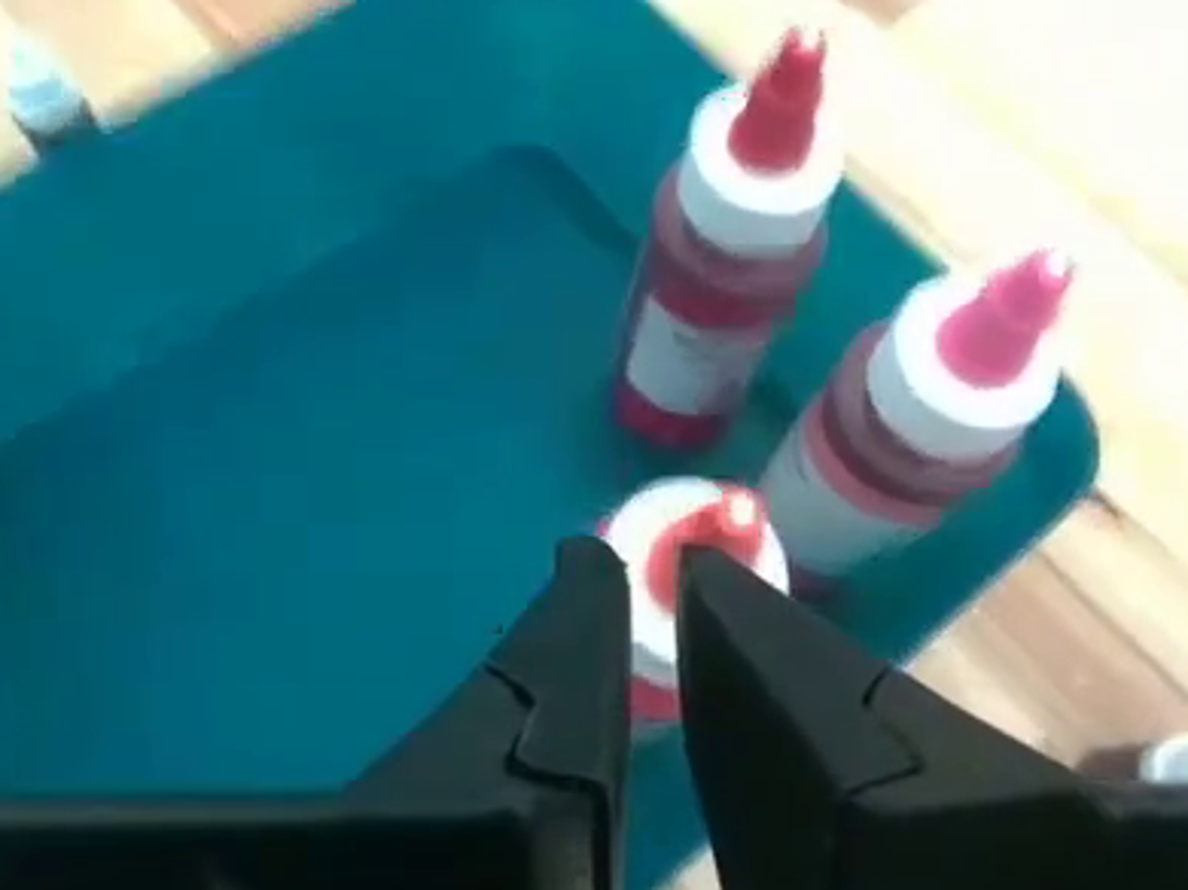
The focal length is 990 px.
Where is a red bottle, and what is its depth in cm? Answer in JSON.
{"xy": [729, 260], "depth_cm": 18.4}
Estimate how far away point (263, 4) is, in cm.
31.8
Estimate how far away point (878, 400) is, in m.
0.17
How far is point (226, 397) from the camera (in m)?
0.26
